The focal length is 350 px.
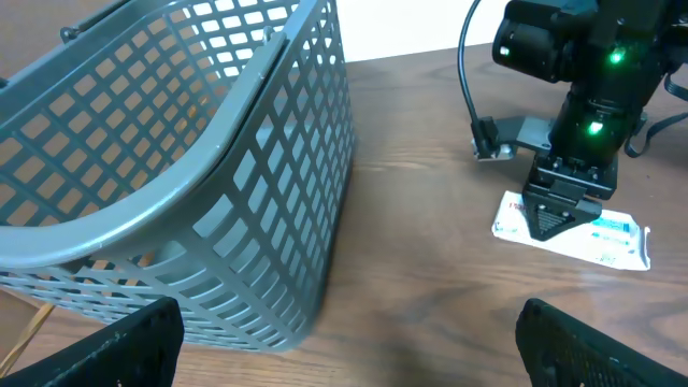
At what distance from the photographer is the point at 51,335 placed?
0.451 metres

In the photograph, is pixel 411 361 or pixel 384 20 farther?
pixel 384 20

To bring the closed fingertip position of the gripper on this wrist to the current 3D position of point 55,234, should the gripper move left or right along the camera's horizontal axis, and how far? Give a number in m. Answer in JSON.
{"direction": "left", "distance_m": 0.118}

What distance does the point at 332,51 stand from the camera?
369 millimetres

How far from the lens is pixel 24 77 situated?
0.326 metres

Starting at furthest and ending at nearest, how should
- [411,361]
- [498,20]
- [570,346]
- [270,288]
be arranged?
[498,20]
[411,361]
[270,288]
[570,346]

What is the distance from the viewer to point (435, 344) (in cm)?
33.6

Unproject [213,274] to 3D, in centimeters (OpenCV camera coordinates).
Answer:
(-8.0, 4.9, 20.9)

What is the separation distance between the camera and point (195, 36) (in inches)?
19.90

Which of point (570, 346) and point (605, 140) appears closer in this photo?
point (570, 346)

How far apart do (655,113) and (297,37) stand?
50.2 cm

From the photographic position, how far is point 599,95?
271 millimetres

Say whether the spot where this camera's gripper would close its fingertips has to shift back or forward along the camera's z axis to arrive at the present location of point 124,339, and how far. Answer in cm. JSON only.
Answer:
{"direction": "back", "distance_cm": 2.0}

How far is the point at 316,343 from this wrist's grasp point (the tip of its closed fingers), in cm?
29.5

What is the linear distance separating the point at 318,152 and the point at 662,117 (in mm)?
465

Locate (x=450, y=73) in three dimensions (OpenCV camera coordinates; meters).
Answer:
(0.192, -0.222, 0.643)

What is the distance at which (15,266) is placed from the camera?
13.8 cm

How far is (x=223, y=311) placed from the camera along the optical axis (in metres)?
0.243

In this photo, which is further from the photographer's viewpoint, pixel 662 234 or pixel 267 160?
pixel 662 234

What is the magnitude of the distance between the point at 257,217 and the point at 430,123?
0.405 meters

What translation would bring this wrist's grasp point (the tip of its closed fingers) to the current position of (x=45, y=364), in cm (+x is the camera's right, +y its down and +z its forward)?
(-5.3, -0.3, -3.3)

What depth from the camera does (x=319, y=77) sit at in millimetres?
324

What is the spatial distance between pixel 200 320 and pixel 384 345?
0.180 meters

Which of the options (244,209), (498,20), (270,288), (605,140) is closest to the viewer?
(244,209)

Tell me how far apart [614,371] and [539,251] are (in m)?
0.354

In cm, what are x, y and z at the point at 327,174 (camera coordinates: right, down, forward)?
(-2.1, -2.1, 38.1)

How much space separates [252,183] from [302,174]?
0.124m
